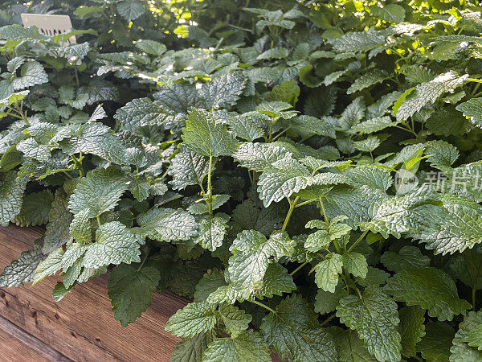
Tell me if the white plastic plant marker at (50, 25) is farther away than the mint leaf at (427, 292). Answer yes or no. yes
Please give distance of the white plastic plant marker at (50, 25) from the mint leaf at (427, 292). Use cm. ~63.4 cm
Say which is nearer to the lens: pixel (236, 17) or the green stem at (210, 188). the green stem at (210, 188)
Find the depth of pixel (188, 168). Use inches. ~18.8 in
